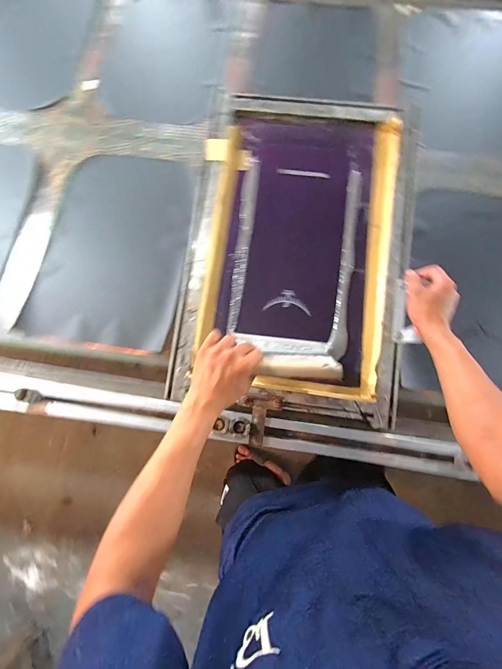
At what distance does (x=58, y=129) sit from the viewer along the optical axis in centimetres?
78.0

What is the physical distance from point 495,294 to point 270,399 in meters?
0.534

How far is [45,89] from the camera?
0.848m

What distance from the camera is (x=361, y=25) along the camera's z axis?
32.26 inches

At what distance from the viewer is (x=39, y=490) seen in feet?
4.337

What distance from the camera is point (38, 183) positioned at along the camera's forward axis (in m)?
0.745

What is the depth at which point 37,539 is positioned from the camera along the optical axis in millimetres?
1275

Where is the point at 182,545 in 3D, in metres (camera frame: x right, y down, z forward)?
(-0.274, 0.848, 1.244)

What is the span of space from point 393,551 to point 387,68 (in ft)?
3.419

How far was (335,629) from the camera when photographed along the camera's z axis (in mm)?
206

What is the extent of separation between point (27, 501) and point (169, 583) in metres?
0.697

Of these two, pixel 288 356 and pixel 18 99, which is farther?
pixel 18 99

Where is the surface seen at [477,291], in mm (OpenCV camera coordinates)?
(492, -93, 672)

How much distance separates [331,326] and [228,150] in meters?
0.416

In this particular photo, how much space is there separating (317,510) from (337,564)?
0.611 ft

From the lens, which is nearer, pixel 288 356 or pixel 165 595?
pixel 288 356

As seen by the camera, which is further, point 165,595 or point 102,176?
point 165,595

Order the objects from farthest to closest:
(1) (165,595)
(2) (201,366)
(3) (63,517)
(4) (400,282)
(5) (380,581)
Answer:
(3) (63,517) > (1) (165,595) > (4) (400,282) > (2) (201,366) > (5) (380,581)

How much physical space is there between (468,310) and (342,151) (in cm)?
43.2

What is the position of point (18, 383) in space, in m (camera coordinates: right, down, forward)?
(-0.449, 0.094, 0.597)

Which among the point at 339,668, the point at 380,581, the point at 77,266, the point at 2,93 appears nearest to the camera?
the point at 339,668

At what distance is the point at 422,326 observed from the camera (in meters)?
0.507

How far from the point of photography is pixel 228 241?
632mm
